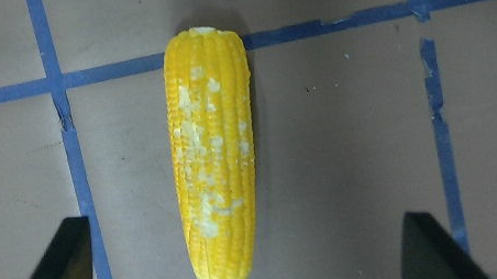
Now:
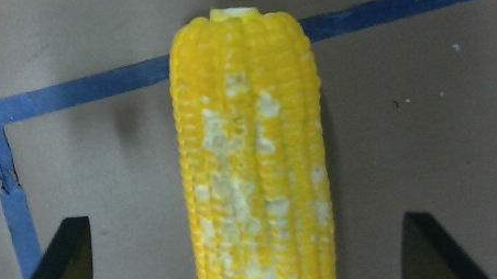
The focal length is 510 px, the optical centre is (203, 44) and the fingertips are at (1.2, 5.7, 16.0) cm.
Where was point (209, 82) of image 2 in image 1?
[182, 71]
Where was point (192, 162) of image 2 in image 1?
[172, 115]
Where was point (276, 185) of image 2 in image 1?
[216, 129]
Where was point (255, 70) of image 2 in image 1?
[207, 66]
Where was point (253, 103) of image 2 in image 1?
[205, 84]
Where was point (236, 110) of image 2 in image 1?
[196, 87]
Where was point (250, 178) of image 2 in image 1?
[201, 125]
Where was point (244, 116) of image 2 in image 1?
[200, 91]
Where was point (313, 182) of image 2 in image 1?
[239, 130]
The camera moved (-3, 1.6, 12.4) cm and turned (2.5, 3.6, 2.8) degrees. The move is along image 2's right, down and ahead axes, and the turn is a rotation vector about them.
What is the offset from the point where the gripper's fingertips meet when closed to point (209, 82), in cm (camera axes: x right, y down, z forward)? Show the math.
In image 1: (182, 71)
Lens distortion: small
With the camera's turn undone = (182, 71) rotated by (-2.5, -3.6, -2.8) degrees = (152, 95)
Parallax in x = 152 - 209 = -57 px
Pixels from centre = 152 - 203 = -51 px
Depth = (focal length · move right - pixels from centre · move ahead) / parallax = (510 · (-3) - (-51) · 12.4) / (-57) = (-1530 - (-632.4)) / (-57) = -897.6 / (-57) = 15.7 cm
Right of the camera = (x - centre x) · depth / focal length = (209 - 203) · 15.7 / 510 = 0.2 cm
Down from the camera = (y - centre y) · depth / focal length = (82 - 44) · 15.7 / 510 = 1.2 cm
Offset = (right, down, depth) - fingertips = (0.2, 1.2, 15.7) - (1.2, 5.7, 16.0) = (-1.0, -4.5, -0.3) cm
Would the fingertips close on that exact spot? no
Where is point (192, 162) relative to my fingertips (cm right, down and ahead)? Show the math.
In image 1: (172, 115)
Lens distortion: small
With the camera's turn undone = (172, 115) rotated by (-2.5, -3.6, -2.8) degrees = (143, 141)
Parallax in x = 143 - 192 = -49 px
Pixels from centre = 143 - 203 = -60 px
Depth = (focal length · move right - pixels from centre · move ahead) / parallax = (510 · (-3) - (-60) · 12.4) / (-49) = (-1530 - (-744)) / (-49) = -786 / (-49) = 16.0 cm
Right of the camera = (x - centre x) · depth / focal length = (192 - 203) · 16.0 / 510 = -0.3 cm
Down from the camera = (y - centre y) · depth / focal length = (162 - 44) · 16.0 / 510 = 3.7 cm
Offset = (right, down, depth) - fingertips = (-0.3, 3.7, 16.0) - (1.2, 5.7, 16.0) = (-1.5, -2.0, 0.0) cm
Would the fingertips close on that exact spot? no
